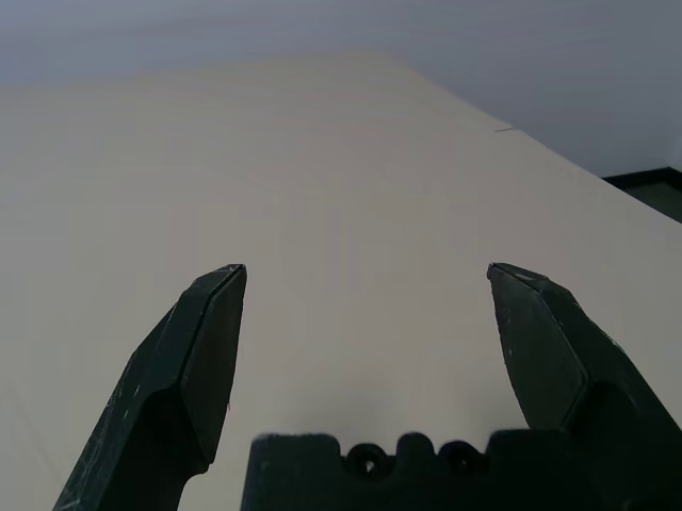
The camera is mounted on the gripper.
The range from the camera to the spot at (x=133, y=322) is 24.7 cm.
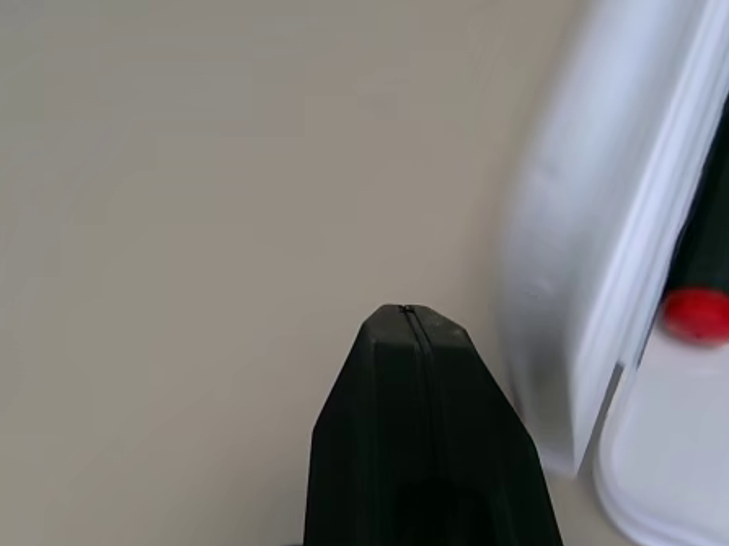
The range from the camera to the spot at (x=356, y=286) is 18.5 cm.
